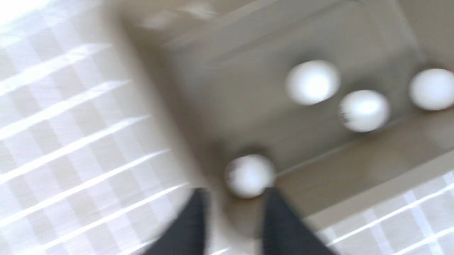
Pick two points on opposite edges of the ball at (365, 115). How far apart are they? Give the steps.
True size ≈ 4.0 cm
Endpoints: (362, 90), (367, 131)
Size in the image = √((367 - 362)² + (131 - 90)²) = 41 px
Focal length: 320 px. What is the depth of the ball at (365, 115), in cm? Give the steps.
Distance = focal length × true size / size in the image = 320 × 4.0 / 41 = 31.2 cm
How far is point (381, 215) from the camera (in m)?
0.334
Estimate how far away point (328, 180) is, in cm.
28.6
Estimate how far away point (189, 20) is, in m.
0.288
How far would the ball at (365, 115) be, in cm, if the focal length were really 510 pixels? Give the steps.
Distance = focal length × true size / size in the image = 510 × 4.0 / 41 = 49.8 cm
